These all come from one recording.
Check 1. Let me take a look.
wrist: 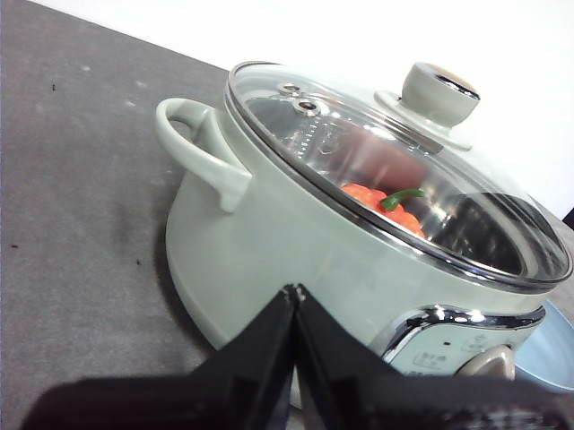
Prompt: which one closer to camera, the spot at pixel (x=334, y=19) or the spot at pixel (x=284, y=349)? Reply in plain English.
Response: Between the spot at pixel (x=334, y=19) and the spot at pixel (x=284, y=349), the one that comes first in depth is the spot at pixel (x=284, y=349).

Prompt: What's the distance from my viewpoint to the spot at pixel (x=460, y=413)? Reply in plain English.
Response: From where the picture was taken, the spot at pixel (x=460, y=413) is about 5.2 cm away.

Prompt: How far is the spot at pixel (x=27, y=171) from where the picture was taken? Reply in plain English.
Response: The range from the camera to the spot at pixel (x=27, y=171) is 30.9 cm.

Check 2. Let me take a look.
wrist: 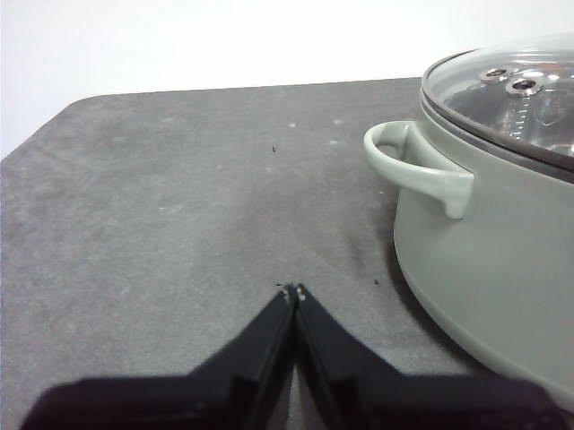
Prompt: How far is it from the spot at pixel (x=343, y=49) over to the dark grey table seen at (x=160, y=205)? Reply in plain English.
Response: From the spot at pixel (x=343, y=49) to the dark grey table seen at (x=160, y=205) it is 48.3 cm.

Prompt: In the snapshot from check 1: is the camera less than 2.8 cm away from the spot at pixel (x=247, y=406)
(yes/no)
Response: no

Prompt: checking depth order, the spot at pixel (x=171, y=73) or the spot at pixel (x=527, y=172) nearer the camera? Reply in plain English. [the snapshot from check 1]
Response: Comparing the spot at pixel (x=171, y=73) with the spot at pixel (x=527, y=172), the nearer to the camera is the spot at pixel (x=171, y=73).

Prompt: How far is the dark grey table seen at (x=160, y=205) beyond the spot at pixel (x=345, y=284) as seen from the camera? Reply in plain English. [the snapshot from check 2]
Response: Seen from the camera, the dark grey table seen at (x=160, y=205) lies further off than the spot at pixel (x=345, y=284) by about 10.5 cm.

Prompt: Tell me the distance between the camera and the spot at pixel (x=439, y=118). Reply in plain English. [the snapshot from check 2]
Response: The spot at pixel (x=439, y=118) has a depth from the camera of 21.0 cm.

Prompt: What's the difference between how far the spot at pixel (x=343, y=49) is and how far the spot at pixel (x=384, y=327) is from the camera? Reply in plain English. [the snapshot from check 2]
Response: The difference in camera distance, the spot at pixel (x=343, y=49) minus the spot at pixel (x=384, y=327), is 46.1 cm.

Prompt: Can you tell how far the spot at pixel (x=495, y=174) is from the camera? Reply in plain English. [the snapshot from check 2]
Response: From the lens, the spot at pixel (x=495, y=174) is about 17.7 cm away.

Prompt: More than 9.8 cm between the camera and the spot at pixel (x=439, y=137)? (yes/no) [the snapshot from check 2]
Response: yes

